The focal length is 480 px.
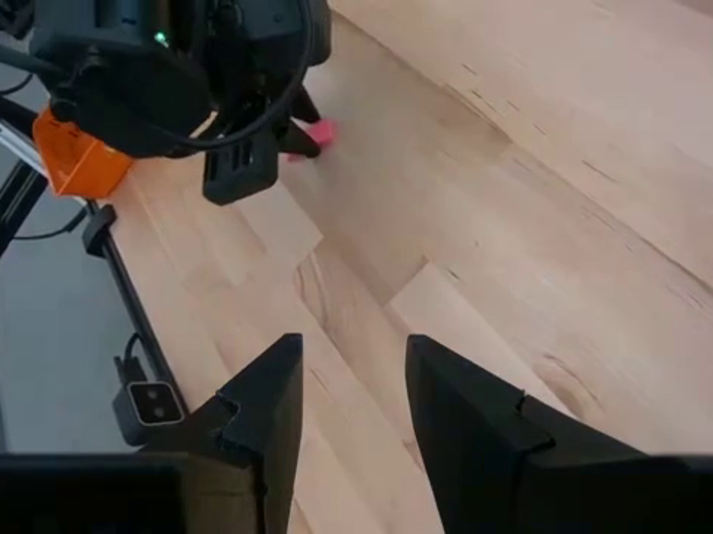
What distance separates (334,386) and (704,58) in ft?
0.962

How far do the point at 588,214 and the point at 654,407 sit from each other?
4.26 inches

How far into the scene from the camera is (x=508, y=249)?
30.6 centimetres

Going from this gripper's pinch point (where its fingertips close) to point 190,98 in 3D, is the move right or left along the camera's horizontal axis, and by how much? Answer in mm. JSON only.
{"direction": "left", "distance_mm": 80}

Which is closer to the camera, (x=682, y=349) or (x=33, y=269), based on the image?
(x=682, y=349)

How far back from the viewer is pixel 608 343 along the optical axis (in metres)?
0.269

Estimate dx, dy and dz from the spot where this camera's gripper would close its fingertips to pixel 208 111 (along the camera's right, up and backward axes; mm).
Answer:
(-74, 96, -122)

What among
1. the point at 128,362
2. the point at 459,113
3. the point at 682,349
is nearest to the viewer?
the point at 682,349

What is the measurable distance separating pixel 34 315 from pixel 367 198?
2.276 meters

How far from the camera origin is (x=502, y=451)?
6.6 cm

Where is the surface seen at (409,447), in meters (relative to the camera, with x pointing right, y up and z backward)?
(0.033, -0.115, -0.308)

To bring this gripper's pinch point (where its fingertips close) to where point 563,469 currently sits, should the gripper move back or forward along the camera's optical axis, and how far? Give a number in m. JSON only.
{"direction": "back", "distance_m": 0.055}

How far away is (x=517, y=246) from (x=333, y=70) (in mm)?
225

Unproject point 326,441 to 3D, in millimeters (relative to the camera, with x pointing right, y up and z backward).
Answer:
(-22, -123, -337)

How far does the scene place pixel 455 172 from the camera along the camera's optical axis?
336 millimetres

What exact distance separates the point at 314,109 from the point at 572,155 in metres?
0.201

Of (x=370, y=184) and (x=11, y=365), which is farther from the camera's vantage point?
(x=11, y=365)

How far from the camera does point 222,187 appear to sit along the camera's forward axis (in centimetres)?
31.3

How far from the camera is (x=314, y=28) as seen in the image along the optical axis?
0.288 metres

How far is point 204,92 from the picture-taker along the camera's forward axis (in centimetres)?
22.4

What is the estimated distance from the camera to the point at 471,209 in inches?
12.75

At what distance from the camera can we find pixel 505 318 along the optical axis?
0.298m

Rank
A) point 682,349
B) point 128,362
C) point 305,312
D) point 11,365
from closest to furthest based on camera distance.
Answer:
1. point 682,349
2. point 305,312
3. point 128,362
4. point 11,365

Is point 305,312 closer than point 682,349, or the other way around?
point 682,349

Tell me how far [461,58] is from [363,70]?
3.27 inches

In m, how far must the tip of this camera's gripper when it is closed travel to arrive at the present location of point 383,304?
0.231

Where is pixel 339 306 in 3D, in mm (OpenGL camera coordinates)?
(-14, -29, -357)
